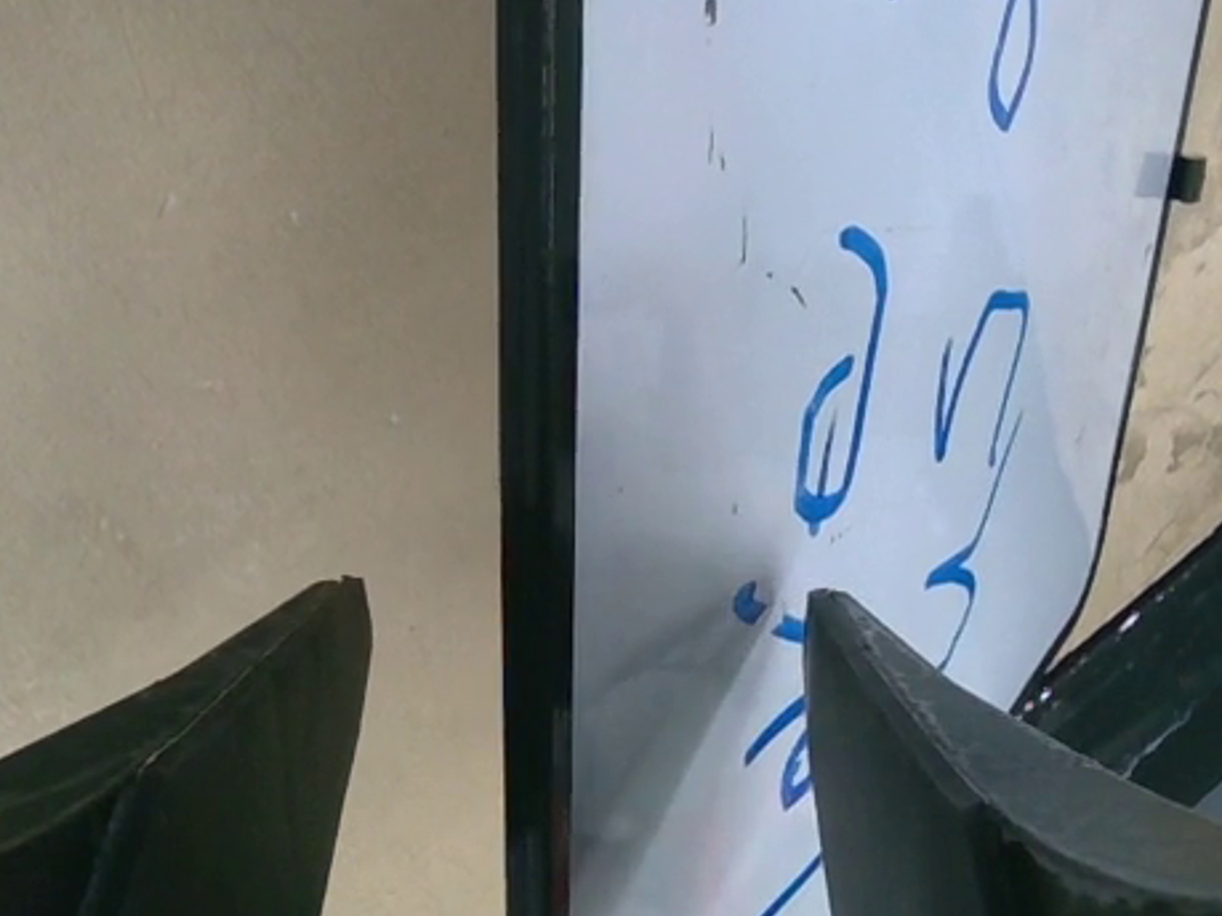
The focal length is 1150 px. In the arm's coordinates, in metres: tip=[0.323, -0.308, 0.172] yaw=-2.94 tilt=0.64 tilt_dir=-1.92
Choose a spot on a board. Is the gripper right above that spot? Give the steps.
Board: at (666, 304)
Where the gripper would land: (579, 607)
Gap right in the image ≈ 0.003 m
Gap up in the image ≈ 0.043 m
Image right, in the arm's axes = (cos(yaw), sin(yaw)) = (cos(-2.94), sin(-2.94)) = (-0.980, -0.200)
Image up, in the arm's axes = (-sin(yaw), cos(yaw)) = (0.200, -0.980)
Move = gap right × image right + gap up × image up = 0.003 × (-0.980, -0.200) + 0.043 × (0.200, -0.980) = (0.006, -0.043) m
Target = tip + move = (0.323, -0.308) + (0.006, -0.043) = (0.329, -0.351) m
Distance to move = √(0.006² + (-0.043)²) = 0.043 m
Lined up (within 0.02 m)? 0.043 ≥ 0.02, so no
